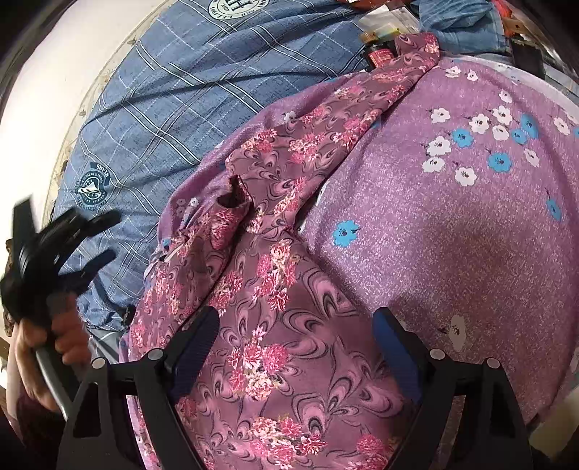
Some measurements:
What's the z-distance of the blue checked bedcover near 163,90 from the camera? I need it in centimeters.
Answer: I'd say 29.2 cm.
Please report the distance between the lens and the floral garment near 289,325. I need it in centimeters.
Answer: Around 15.9 cm.
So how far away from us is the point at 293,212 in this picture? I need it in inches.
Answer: Roughly 7.8 in.
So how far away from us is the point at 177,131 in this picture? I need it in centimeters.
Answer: The point at 177,131 sits about 34.5 cm away.
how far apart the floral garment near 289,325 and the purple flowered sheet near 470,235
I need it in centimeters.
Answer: Roughly 14.2 cm in a straight line.
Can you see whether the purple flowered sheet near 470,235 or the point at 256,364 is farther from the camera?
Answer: The point at 256,364, it's more distant.
